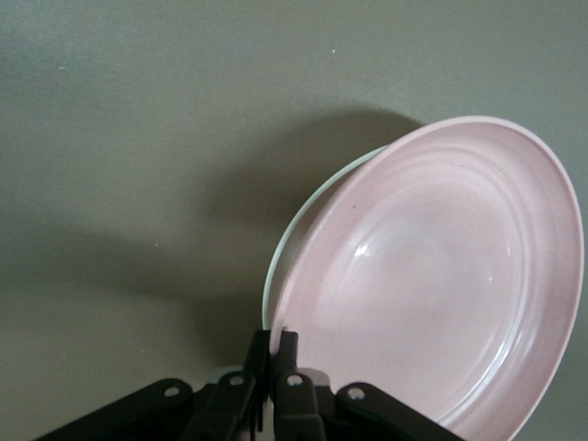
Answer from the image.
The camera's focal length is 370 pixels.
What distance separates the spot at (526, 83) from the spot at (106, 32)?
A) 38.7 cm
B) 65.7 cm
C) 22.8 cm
C
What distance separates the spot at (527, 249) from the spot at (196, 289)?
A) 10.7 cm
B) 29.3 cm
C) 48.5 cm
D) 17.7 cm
D
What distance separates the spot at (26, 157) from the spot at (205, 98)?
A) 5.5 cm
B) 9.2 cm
B
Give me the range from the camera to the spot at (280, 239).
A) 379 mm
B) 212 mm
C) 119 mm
B
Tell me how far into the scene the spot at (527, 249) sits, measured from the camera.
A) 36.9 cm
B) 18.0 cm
B
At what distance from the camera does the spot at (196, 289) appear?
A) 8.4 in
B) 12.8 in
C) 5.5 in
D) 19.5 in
A
